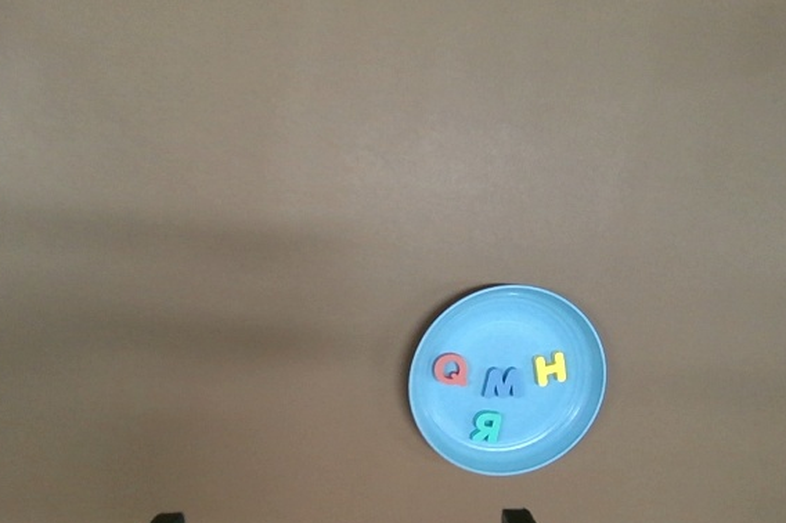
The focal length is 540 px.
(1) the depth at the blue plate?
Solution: 0.54 metres.
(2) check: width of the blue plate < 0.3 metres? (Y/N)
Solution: Y.
